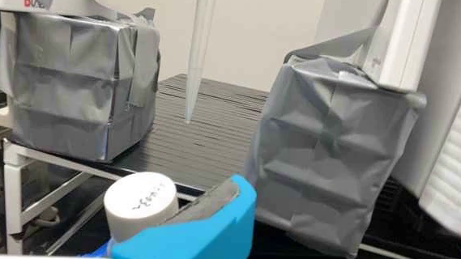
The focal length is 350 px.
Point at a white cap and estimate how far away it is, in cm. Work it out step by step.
Pixel: (140, 200)
Opposite edges: (107, 216), (174, 185)
Size in pixels = sqrt((174 - 107)^2 + (216 - 185)^2) = 74 px
Actual size ≈ 3.9 cm
Depth = focal length * actual size / size in pixels = 350 * 3.9 / 74 = 18.4 cm
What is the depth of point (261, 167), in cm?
24.0
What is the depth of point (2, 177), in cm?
34.3
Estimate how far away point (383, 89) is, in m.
0.20
